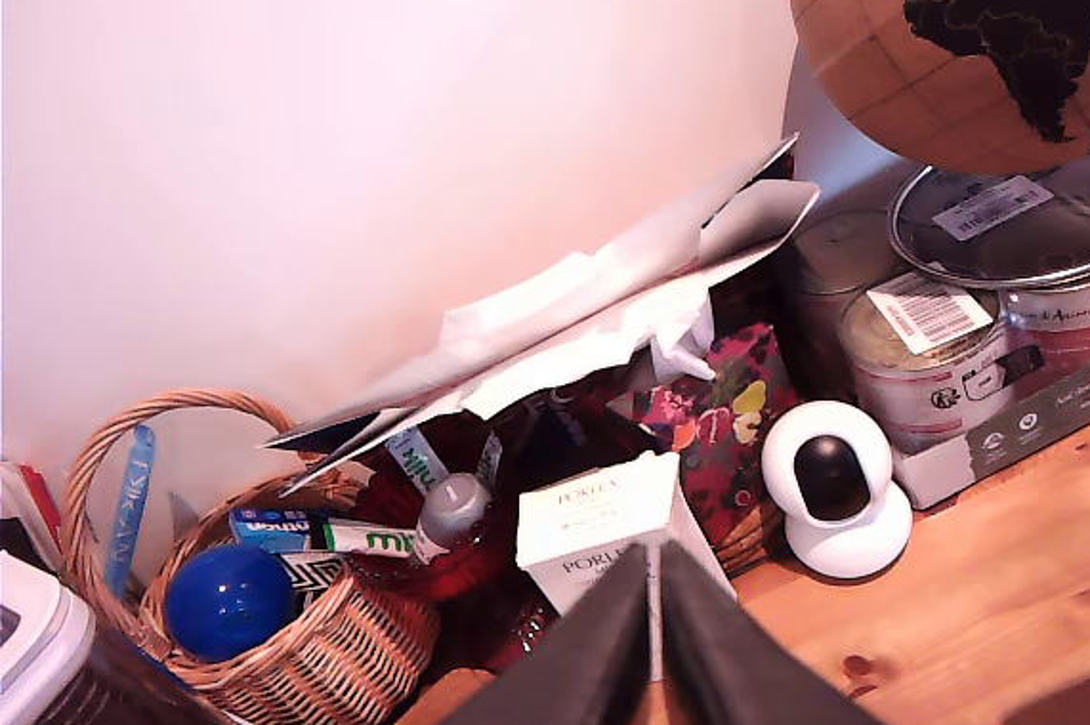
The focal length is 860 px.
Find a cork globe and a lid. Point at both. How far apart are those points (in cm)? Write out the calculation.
Cork globe: at (982, 41), depth: about 42.3 cm
Lid: at (846, 254), depth: about 65.3 cm
Offset across the image: about 7.4 cm
Depth offset = 65.3 - 42.3 = 23.0 cm
Distance = sqrt(offset across the image^2 + depth offset^2) = sqrt(7.4^2 + 23.0^2) = 24.2 cm
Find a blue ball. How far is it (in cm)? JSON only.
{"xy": [231, 594], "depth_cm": 59.1}
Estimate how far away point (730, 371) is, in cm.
59.4
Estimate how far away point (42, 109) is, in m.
0.517
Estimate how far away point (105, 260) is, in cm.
58.1
